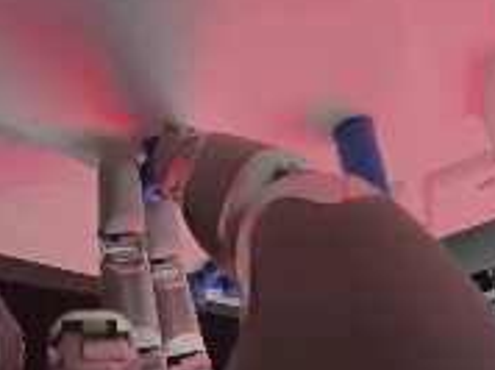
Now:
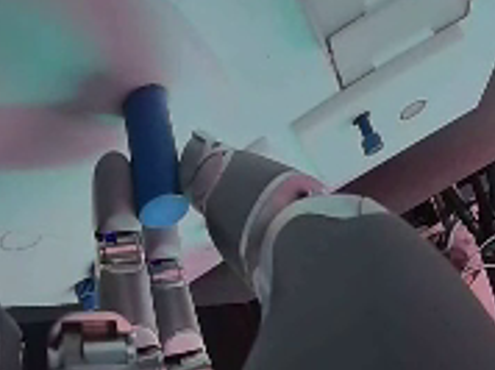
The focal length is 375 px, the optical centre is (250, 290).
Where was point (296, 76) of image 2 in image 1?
[453, 135]
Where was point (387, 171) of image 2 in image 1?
[478, 232]
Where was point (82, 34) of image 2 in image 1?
[320, 48]
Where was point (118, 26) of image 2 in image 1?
[351, 52]
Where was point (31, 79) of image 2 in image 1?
[259, 71]
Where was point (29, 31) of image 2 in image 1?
[280, 28]
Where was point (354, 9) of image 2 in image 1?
out of view
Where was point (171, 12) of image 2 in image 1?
[395, 55]
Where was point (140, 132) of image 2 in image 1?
[352, 155]
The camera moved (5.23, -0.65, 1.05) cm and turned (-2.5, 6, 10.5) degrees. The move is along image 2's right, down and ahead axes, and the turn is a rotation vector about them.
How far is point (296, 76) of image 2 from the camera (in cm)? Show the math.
In image 1: (453, 135)
Lens distortion: too large to triangulate
Estimated depth ≈ 17.1 cm
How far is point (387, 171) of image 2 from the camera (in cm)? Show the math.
In image 1: (478, 232)
Lens distortion: too large to triangulate
Estimated depth ≈ 40.1 cm
